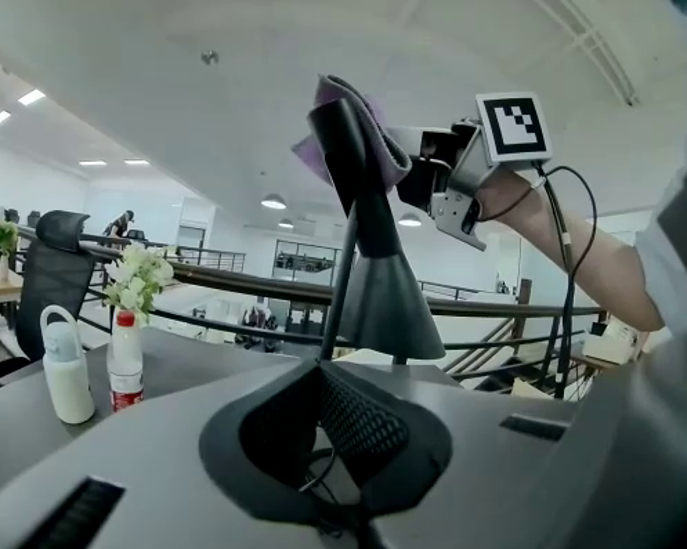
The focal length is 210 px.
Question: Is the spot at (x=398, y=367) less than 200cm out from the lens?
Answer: Yes.

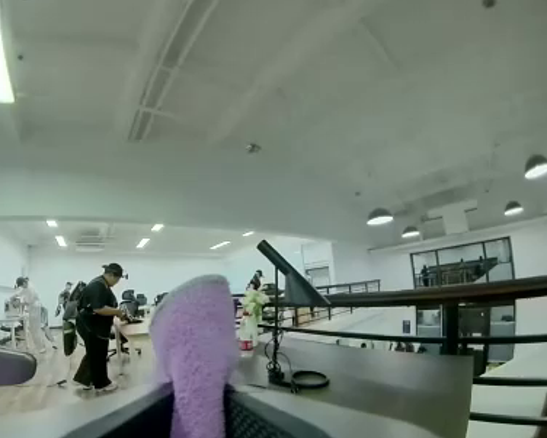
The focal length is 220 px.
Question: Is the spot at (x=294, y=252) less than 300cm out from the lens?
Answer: No.

